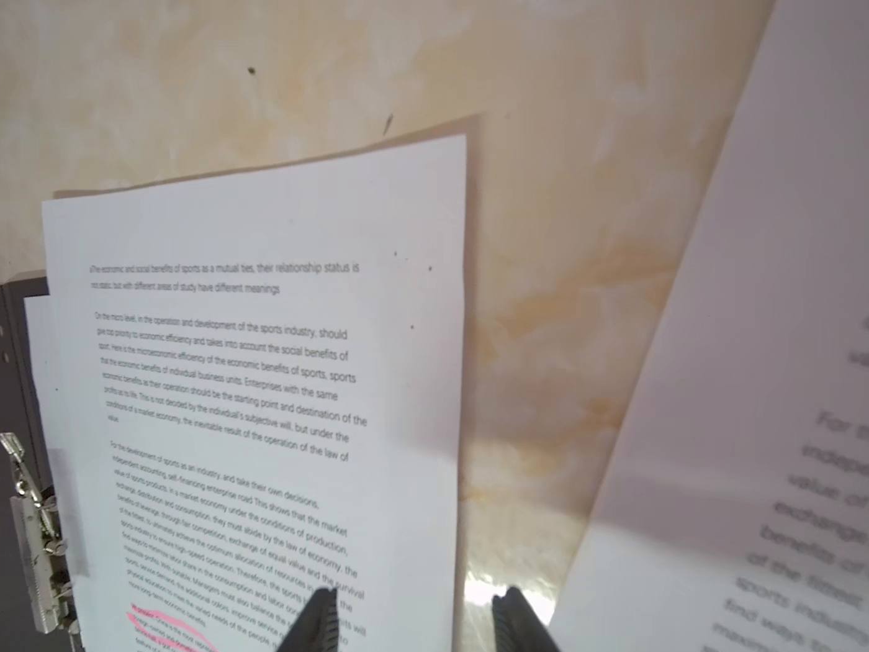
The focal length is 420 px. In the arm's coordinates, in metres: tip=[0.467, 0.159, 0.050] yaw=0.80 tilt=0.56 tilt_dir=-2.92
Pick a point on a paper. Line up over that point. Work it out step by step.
Paper: pixel (787, 596)
Going straight down, the gripper lands at: (465, 531)
Gap right in the picture ≈ 0.075 m
Gap up in the picture ≈ 0.005 m, ignoring height (the point only appears below the landing spot because of the viewpoint)
Picture right, in the arm's axes = (cos(yaw), sin(yaw)) = (cos(0.80), sin(0.80)) = (0.697, 0.717)
Picture up, in the arm's axes = (-sin(yaw), cos(yaw)) = (-0.717, 0.697)
Move = gap right · picture right + gap up · picture up = 0.075 · (0.697, 0.717) + 0.005 · (-0.717, 0.697) = (0.049, 0.057) m
New position = tip + move = (0.467, 0.159) + (0.049, 0.057) = (0.516, 0.216) m
Length of the move = √(0.049² + 0.057²) = 0.075 m
Lined up to begin with (within 0.02 m)? 0.075 ≥ 0.02, so no
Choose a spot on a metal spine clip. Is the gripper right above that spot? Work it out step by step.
Metal spine clip: pixel (34, 508)
Going straight down, the gripper lands at: (465, 531)
Gap right in the picture ≈ -0.225 m
Gap up in the picture ≈ -0.033 m, ignoring height (the point only appears above the landing spot because of the viewpoint)
Picture right, in the arm's axes = (cos(yaw), sin(yaw)) = (cos(0.80), sin(0.80)) = (0.697, 0.717)
Picture up, in the arm's axes = (-sin(yaw), cos(yaw)) = (-0.717, 0.697)
Move = gap right · picture right + gap up · picture up = -0.225 · (0.697, 0.717) + (-0.033) · (-0.717, 0.697) = (-0.133, -0.184) m
New position = tip + move = (0.467, 0.159) + (-0.133, -0.184) = (0.334, -0.025) m
Length of the move = √((-0.133)² + (-0.184)²) = 0.227 m
Lined up (within 0.02 m)? 0.227 ≥ 0.02, so no
